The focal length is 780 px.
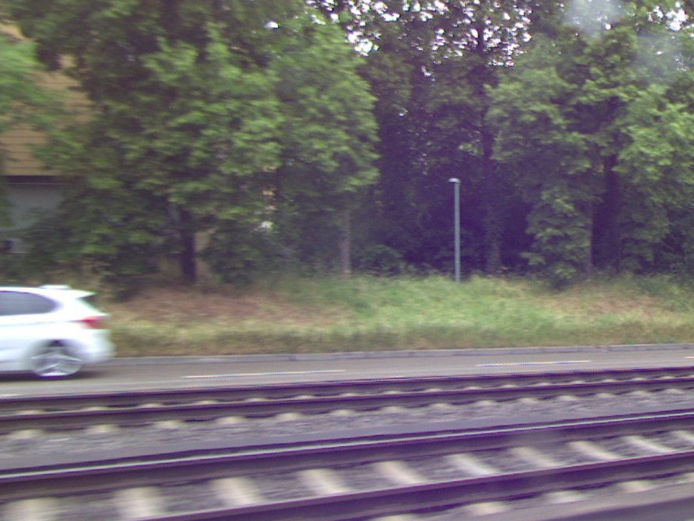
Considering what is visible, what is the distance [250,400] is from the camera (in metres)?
9.21

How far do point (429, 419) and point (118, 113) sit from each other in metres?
14.6

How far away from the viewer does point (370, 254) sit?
109ft

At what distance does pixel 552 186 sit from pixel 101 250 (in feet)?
45.8

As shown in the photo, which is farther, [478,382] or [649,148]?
[649,148]

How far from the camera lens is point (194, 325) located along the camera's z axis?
18698mm

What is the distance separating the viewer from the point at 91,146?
20.3m

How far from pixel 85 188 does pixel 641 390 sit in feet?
48.1

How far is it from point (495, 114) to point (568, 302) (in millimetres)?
6514

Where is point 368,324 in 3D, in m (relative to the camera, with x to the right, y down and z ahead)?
(0.56, 1.53, 19.62)

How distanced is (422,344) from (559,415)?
11.3 m

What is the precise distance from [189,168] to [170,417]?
12.3 meters

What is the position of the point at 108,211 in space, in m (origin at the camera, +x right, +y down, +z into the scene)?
(-5.62, -1.11, 20.09)

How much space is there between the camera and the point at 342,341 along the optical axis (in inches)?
758

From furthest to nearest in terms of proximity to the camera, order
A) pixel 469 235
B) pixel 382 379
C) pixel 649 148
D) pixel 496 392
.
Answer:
1. pixel 469 235
2. pixel 649 148
3. pixel 382 379
4. pixel 496 392

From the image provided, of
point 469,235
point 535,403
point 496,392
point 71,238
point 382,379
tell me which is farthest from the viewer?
point 469,235

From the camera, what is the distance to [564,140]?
25068mm

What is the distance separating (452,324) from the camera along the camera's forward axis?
20.5 meters

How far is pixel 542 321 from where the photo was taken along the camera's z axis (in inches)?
857

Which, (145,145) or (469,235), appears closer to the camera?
(145,145)

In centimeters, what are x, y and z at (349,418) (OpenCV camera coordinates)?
(4, 166, 865)

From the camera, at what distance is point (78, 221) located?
19872 mm

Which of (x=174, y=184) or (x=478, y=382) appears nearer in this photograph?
(x=478, y=382)
